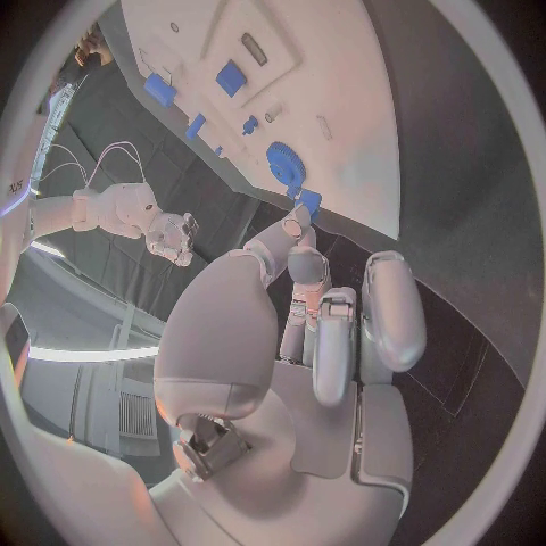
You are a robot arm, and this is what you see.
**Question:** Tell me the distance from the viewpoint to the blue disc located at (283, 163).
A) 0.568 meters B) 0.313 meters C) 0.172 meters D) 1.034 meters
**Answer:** C) 0.172 meters

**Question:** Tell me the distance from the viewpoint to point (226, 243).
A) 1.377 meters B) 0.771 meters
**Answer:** A) 1.377 meters

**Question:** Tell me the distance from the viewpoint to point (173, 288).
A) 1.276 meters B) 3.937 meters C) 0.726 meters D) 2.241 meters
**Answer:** A) 1.276 meters

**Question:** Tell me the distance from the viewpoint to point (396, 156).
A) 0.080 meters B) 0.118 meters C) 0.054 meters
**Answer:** A) 0.080 meters

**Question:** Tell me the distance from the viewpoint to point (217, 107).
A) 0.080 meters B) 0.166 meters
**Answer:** B) 0.166 meters

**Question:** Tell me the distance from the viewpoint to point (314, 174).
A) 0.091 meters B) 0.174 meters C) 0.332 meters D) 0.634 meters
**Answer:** B) 0.174 meters

